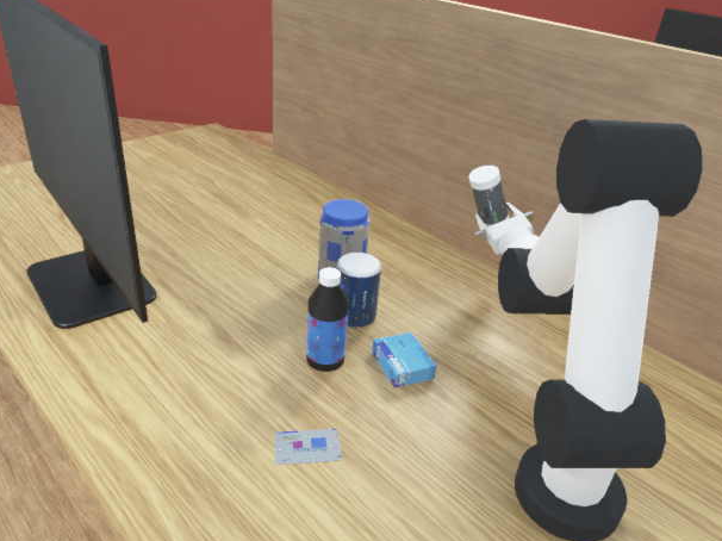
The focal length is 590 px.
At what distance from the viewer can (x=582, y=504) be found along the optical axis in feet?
2.282

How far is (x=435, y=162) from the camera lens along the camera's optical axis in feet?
5.000

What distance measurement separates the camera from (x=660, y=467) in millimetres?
799

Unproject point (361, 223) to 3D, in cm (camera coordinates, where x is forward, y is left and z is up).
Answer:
(102.9, -0.1, 8.2)

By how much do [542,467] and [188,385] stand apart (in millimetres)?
498

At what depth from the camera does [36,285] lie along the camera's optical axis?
1.022 meters

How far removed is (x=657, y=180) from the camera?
585 millimetres

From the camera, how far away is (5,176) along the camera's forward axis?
139.0cm

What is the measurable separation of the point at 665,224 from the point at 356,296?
0.642 metres

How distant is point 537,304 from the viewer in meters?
0.852

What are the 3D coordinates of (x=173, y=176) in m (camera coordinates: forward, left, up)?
(1.459, 0.464, 0.232)

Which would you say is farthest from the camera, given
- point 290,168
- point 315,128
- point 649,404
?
point 315,128

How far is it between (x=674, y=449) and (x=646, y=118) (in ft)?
2.021

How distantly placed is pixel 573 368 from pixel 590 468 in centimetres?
11.5

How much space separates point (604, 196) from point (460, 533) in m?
0.414

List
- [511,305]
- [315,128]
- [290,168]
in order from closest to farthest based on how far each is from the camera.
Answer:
[511,305] < [290,168] < [315,128]

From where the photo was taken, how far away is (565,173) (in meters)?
0.648

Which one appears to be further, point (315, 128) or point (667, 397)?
point (315, 128)

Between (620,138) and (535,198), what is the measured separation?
2.551 feet

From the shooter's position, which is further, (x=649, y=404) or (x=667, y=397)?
(x=667, y=397)

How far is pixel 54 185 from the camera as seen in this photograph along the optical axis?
1.044 m

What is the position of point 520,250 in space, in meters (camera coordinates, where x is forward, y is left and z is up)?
(0.863, -0.231, 0.029)
